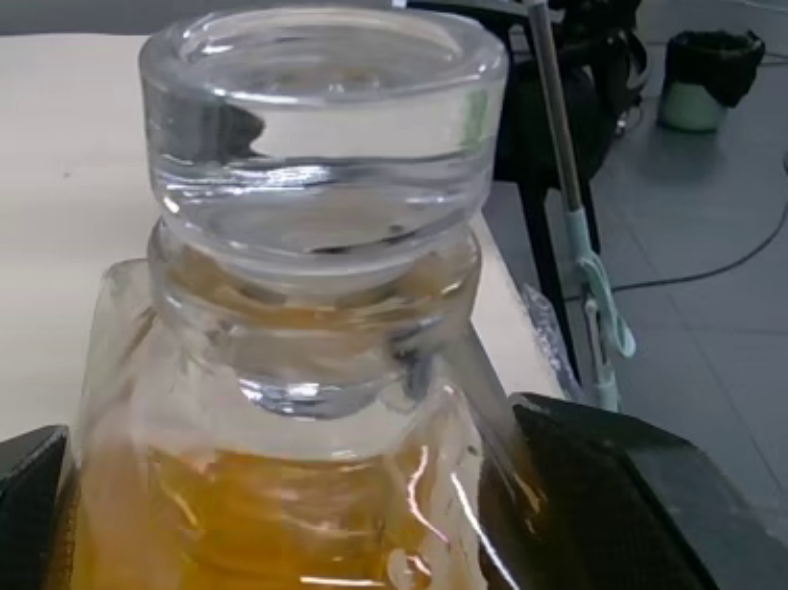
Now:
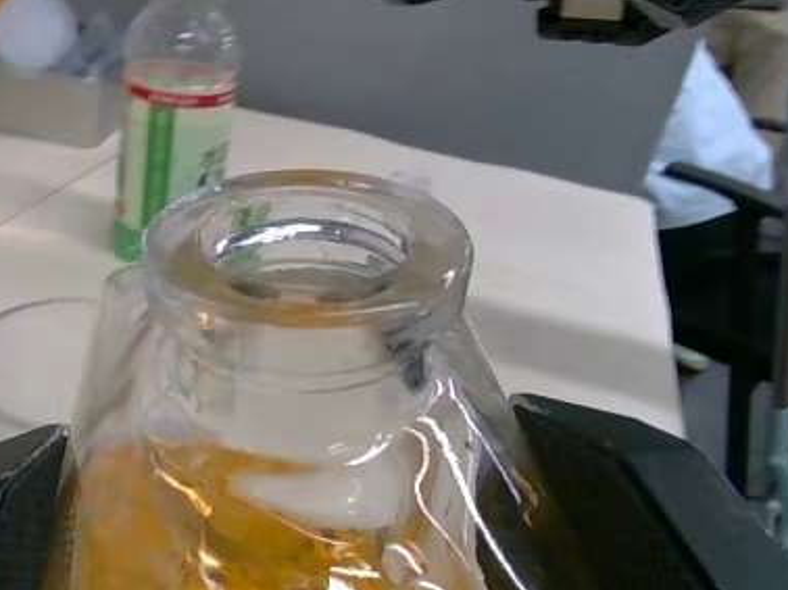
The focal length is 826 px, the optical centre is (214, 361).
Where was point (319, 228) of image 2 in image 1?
moved
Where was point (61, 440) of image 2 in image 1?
on the gripper
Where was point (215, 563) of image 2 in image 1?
moved
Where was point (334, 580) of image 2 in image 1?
moved
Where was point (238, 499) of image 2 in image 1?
moved
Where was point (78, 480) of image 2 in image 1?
on the gripper
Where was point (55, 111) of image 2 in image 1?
out of view
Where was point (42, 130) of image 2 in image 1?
out of view
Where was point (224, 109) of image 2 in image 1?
out of view
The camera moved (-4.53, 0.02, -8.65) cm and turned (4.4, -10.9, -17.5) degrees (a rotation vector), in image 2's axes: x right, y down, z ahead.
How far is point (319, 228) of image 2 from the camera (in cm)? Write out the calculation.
In image 1: it moved, so can't triangulate
Depth by eye ≈ 9.8 cm
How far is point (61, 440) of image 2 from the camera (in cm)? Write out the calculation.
In image 1: it moves with the camera, so can't triangulate
Depth by eye ≈ 9.2 cm
